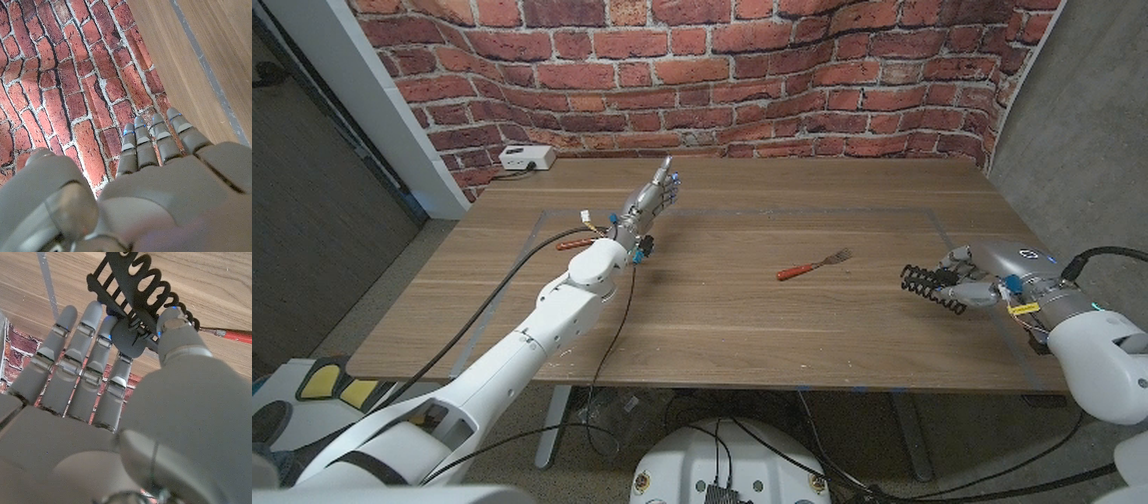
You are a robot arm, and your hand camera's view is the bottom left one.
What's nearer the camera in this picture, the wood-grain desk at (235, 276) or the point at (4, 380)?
The wood-grain desk at (235, 276) is closer to the camera.

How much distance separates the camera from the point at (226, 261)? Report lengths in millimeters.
Approximately 230 mm.

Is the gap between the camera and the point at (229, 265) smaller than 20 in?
Yes

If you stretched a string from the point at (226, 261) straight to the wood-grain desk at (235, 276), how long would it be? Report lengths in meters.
Roughly 0.026 m in a straight line.

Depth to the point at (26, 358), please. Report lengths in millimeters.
The camera is 666 mm from the point at (26, 358).

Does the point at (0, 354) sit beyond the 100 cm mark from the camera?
No

